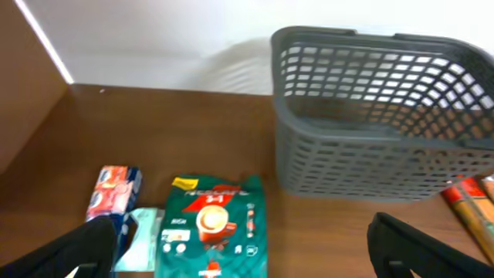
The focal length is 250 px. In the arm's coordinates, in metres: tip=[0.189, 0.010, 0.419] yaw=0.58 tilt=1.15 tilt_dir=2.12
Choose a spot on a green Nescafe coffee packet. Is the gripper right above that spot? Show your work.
Green Nescafe coffee packet: at (211, 243)
Going straight down, the gripper lands: below the picture
Offset right in the picture ≈ -0.040 m
Offset up in the picture ≈ 0.106 m
Picture right, in the arm's axes = (cos(yaw), sin(yaw)) = (cos(0.58), sin(0.58)) = (0.836, 0.548)
Picture up, in the arm's axes = (-sin(yaw), cos(yaw)) = (-0.548, 0.836)
Move = offset right × picture right + offset up × picture up = -0.040 × (0.836, 0.548) + 0.106 × (-0.548, 0.836) = (-0.092, 0.067) m
Goal = tip + move = (0.189, 0.010) + (-0.092, 0.067) = (0.097, 0.077) m
Distance to move = √((-0.092)² + 0.067²) = 0.114 m
Lined up (within 0.02 m)? 0.114 ≥ 0.02, so no
